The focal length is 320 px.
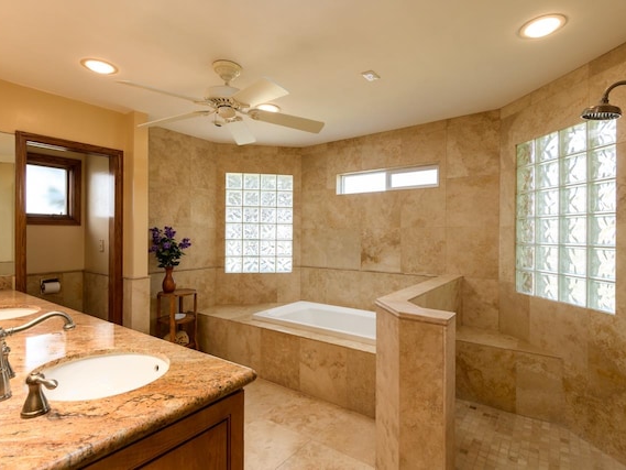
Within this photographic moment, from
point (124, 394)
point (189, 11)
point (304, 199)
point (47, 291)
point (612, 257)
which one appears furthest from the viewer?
point (304, 199)

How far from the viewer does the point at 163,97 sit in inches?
103

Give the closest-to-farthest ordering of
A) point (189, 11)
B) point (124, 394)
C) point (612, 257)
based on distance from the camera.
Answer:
point (124, 394) → point (189, 11) → point (612, 257)

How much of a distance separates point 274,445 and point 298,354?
2.57 feet

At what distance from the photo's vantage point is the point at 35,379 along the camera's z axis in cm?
78

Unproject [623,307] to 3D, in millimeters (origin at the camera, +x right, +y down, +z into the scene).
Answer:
(1790, 418, 1822)

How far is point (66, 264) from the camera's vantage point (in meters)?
3.46

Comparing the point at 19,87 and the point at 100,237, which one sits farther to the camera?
the point at 100,237

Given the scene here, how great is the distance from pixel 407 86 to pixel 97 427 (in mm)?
2580

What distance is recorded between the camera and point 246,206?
407 centimetres

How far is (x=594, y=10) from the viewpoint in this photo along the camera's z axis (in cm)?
156

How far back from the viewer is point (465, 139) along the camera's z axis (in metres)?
3.03

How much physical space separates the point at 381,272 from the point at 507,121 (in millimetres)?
1859

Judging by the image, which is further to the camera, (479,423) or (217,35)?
(479,423)

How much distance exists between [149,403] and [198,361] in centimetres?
28

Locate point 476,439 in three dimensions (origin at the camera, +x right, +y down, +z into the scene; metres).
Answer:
(1.06, 1.33, 2.07)

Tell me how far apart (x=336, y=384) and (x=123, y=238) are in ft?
7.43

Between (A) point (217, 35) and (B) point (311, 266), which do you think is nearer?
(A) point (217, 35)

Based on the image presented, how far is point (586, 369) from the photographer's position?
2.04 meters

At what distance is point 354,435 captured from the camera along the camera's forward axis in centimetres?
217

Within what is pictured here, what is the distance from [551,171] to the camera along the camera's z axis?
236 cm

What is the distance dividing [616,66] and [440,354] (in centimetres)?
202

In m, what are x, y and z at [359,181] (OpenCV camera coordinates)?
(0.56, -0.65, 3.85)
